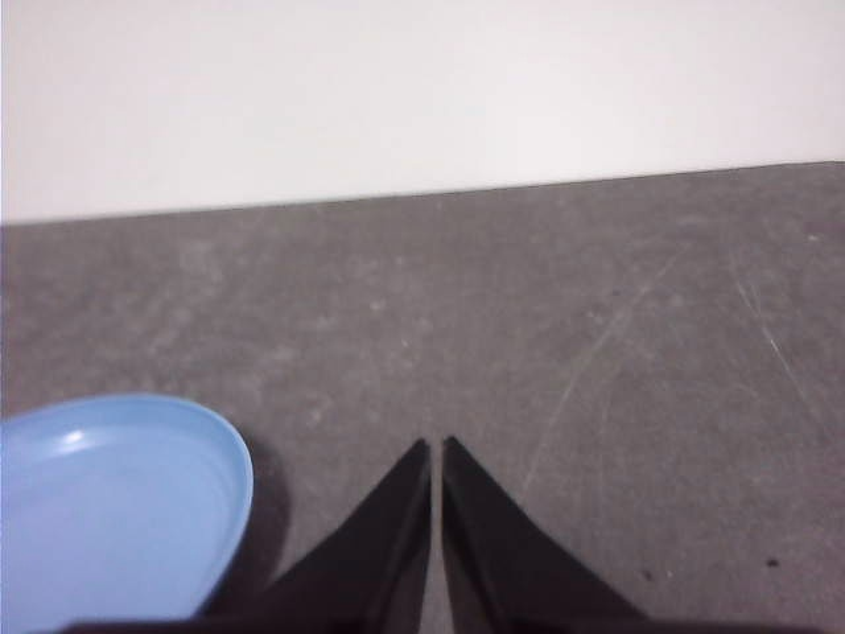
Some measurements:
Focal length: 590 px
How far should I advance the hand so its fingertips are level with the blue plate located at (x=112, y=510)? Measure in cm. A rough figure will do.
14 centimeters.
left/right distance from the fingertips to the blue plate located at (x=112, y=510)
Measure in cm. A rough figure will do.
16 centimeters to the left.
